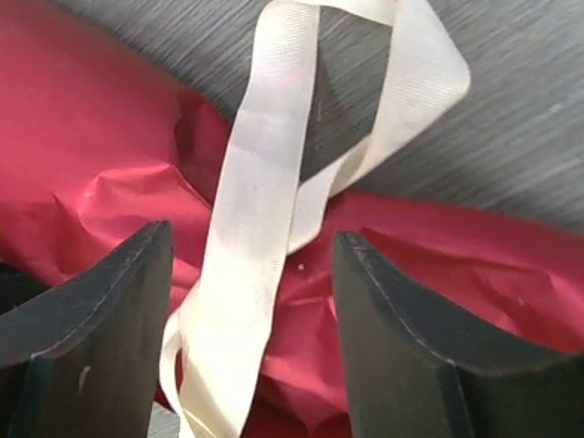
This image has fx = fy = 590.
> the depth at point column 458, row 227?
0.169 m.
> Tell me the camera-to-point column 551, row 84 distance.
0.206 m.
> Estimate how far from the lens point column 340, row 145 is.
0.238 m.
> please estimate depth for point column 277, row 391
0.224 m.
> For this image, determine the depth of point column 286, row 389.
0.222 m.
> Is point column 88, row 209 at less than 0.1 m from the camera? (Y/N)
N.
